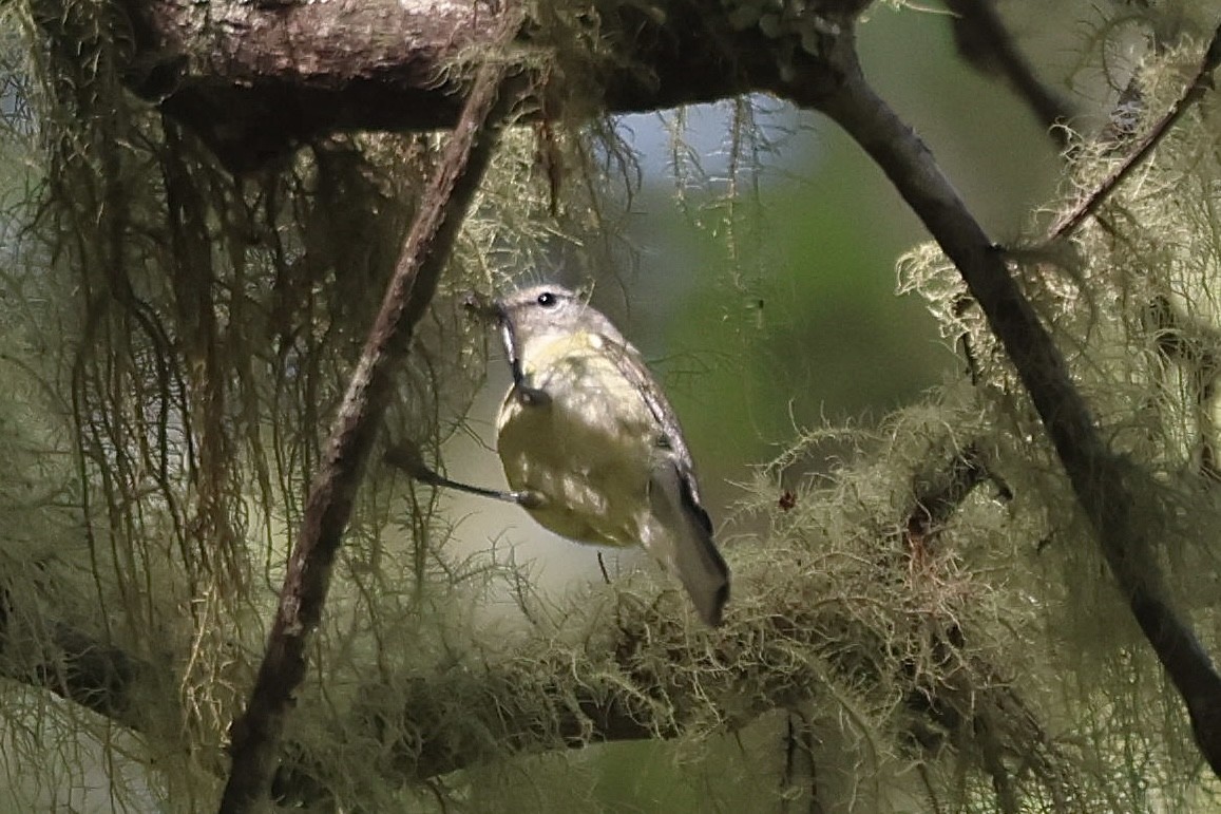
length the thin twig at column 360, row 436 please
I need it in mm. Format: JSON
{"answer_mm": 185}

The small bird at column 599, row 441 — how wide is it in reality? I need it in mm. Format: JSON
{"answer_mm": 49}

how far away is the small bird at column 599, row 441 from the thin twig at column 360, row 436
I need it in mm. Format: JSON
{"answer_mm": 108}

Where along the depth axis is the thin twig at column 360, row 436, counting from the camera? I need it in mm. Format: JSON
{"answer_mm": 425}

